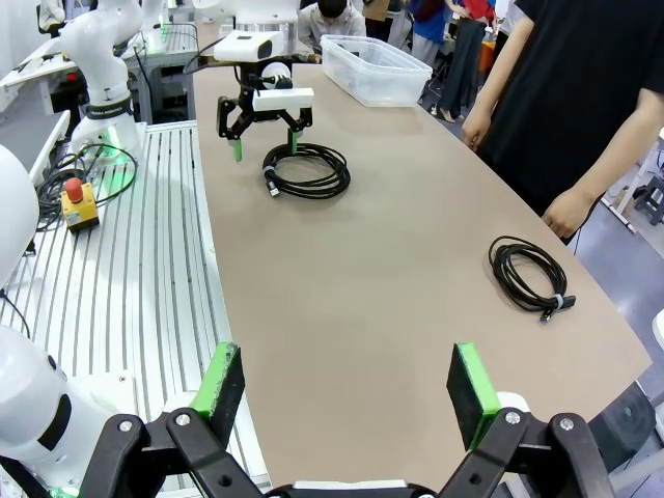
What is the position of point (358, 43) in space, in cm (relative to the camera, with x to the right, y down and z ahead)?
(8.0, -67.6, 104.4)

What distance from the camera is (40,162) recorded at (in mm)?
725

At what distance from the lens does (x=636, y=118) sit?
0.558m

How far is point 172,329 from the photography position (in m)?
0.551

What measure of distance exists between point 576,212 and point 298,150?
61.7 cm

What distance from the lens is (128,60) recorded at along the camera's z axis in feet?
4.970

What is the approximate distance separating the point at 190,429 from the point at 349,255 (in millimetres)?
432

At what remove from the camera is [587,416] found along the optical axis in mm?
368

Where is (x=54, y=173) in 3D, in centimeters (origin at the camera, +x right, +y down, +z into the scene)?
(-70.4, -21.4, 74.6)

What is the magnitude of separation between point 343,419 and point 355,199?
1.195 feet

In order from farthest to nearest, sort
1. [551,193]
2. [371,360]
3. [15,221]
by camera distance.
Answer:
[551,193] → [371,360] → [15,221]

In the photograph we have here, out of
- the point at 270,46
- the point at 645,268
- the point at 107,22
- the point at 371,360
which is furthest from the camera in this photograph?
the point at 645,268

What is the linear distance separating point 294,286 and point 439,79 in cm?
396.5

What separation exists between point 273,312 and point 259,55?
33.1cm

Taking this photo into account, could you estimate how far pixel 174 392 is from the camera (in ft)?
1.567

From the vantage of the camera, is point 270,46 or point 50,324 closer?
point 270,46

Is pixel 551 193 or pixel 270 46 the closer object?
pixel 270 46

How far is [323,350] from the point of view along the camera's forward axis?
402 mm

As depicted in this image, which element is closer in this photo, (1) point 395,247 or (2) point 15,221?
(2) point 15,221

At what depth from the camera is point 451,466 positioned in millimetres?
321

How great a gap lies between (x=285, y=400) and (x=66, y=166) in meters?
0.847

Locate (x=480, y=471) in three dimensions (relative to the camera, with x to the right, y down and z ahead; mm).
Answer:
(34, 50, 73)

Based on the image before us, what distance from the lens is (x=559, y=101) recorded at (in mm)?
689
